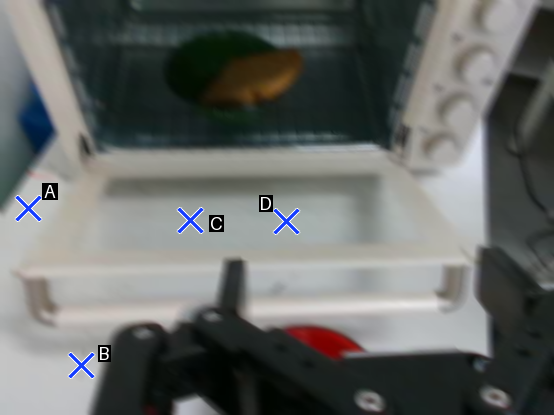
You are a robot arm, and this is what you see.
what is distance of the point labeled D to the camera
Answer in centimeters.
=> 66.2
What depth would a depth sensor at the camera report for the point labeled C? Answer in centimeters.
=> 65.8
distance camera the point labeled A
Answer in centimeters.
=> 66.3
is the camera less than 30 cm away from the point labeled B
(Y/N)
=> N
